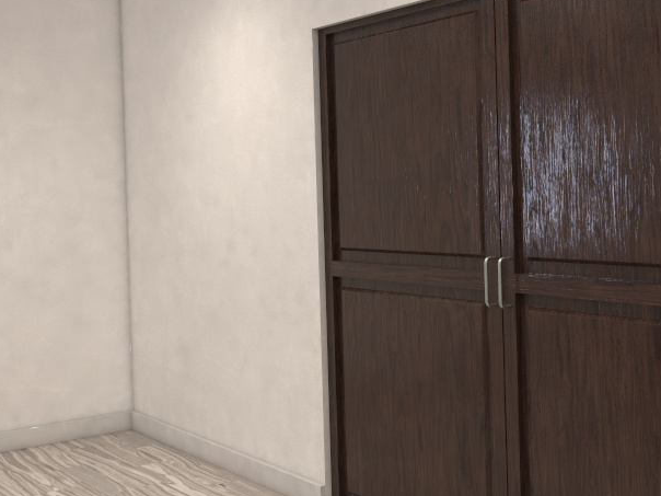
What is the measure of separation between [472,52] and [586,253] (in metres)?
0.95

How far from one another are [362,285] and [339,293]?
0.19m

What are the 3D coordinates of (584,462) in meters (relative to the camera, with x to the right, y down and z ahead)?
(0.92, 0.77, 3.58)

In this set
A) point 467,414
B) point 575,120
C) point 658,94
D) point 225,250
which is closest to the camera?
point 658,94

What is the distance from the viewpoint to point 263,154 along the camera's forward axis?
5073 mm

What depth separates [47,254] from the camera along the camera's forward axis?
6135 mm

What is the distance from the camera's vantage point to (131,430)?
21.2 ft

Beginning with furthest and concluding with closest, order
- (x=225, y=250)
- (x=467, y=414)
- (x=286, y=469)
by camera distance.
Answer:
(x=225, y=250) > (x=286, y=469) > (x=467, y=414)

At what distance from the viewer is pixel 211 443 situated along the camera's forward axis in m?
5.62

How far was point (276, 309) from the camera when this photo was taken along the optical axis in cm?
506

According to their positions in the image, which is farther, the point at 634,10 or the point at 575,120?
the point at 575,120

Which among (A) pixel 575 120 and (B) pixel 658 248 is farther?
(A) pixel 575 120

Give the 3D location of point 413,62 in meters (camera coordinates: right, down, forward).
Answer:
(0.36, -0.80, 4.17)

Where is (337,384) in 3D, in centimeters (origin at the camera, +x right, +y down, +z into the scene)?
(3, 66, 475)

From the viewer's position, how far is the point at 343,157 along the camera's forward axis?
4.60m

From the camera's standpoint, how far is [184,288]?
585 cm

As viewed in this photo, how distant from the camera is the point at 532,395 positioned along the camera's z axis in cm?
376

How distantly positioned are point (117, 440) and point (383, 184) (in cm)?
286

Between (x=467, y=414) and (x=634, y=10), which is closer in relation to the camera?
(x=634, y=10)

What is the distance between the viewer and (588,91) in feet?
11.3

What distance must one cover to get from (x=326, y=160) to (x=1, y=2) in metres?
2.60

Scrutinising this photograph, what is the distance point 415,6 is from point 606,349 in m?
1.65

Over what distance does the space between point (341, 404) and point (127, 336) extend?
2.24 meters
